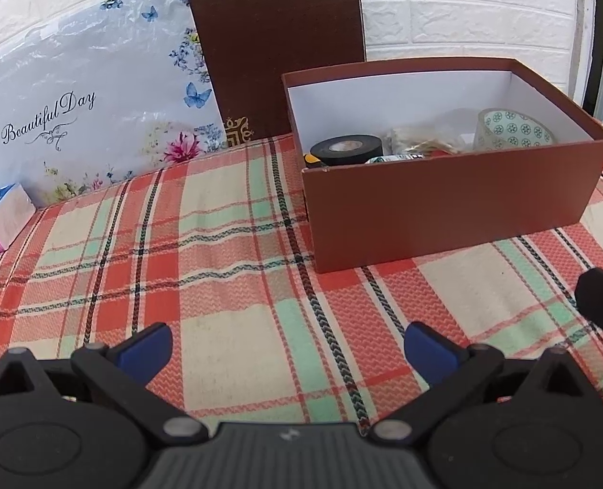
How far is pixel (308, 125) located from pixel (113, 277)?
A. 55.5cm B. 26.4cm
B
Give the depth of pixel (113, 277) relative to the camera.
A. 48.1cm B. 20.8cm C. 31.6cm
C
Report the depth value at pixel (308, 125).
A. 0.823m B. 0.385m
B
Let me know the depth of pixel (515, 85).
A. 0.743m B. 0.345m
B
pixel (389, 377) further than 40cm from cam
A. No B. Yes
A
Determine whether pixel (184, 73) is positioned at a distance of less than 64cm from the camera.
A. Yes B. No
A
